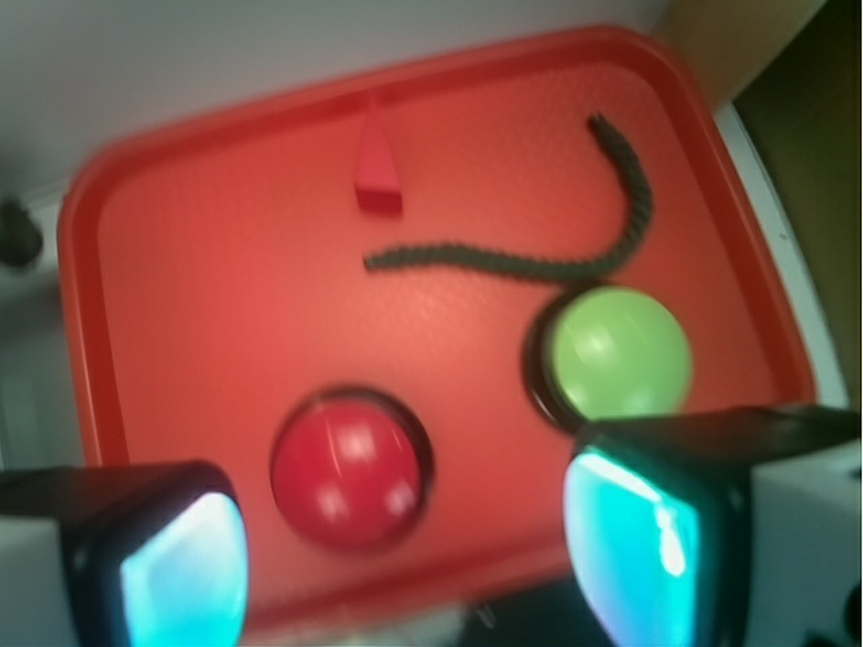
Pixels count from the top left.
Not the length, the width: how wide is the glossy red dome button @ (352, 454)?
a) 24 mm b) 144 mm c) 43 mm d) 79 mm
d

Looking at this photo, is the glossy red dome button @ (352, 454) or the red tray farther from where the picture was taken?
a) the glossy red dome button b) the red tray
b

